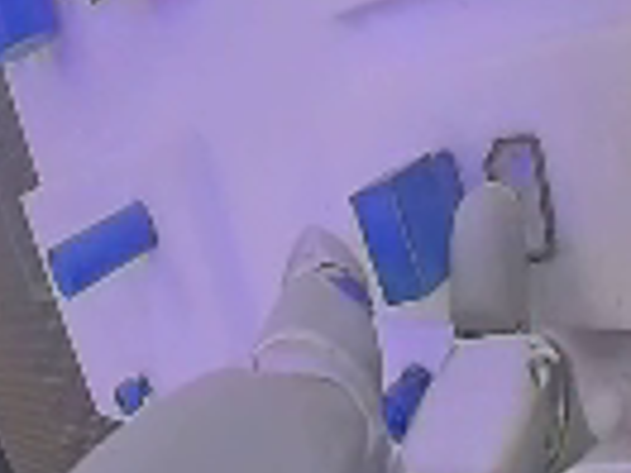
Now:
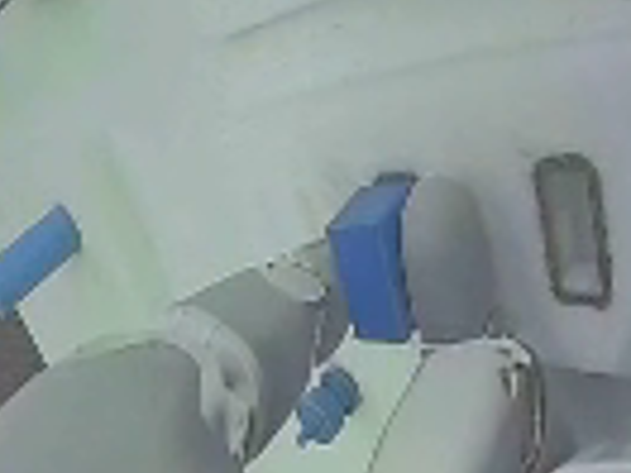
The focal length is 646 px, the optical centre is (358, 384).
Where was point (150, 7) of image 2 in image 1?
out of view
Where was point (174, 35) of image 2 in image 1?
[290, 18]
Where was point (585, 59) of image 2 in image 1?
out of view
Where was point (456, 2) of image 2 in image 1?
out of view
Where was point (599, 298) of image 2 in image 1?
out of view
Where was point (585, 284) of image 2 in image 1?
out of view
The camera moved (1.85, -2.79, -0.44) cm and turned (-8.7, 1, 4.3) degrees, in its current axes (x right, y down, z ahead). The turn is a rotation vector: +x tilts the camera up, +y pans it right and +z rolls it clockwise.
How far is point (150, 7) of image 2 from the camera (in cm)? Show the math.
Match in image 1: out of view, so can't triangulate
Depth ~ 14.5 cm
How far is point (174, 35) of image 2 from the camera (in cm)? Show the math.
Match in image 1: (290, 18)
Lens distortion: too large to triangulate
Depth ~ 14.7 cm
